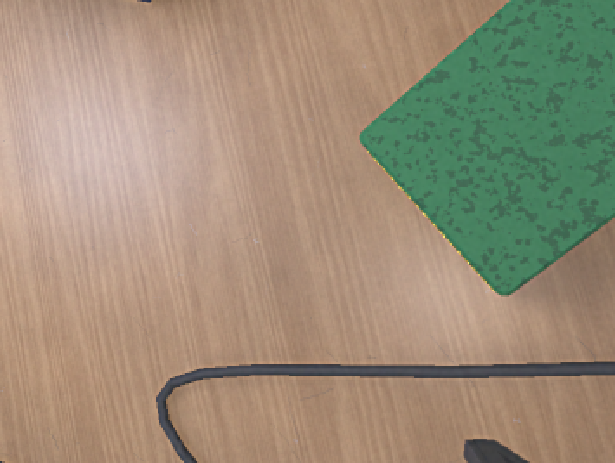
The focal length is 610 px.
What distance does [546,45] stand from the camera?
0.177m

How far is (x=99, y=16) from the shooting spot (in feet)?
0.792

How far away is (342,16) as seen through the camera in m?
0.217

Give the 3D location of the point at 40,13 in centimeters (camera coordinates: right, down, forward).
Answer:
(-11.5, -9.5, 24.9)

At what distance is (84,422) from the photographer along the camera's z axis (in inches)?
9.13

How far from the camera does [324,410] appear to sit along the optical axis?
210mm

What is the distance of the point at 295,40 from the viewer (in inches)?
8.69

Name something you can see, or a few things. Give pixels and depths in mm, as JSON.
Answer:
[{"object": "sponge", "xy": [581, 94], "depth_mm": 174}]

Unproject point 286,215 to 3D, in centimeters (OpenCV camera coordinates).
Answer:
(-0.8, -0.6, 21.8)

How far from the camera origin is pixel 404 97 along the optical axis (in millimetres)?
185

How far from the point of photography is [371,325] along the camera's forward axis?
209 millimetres
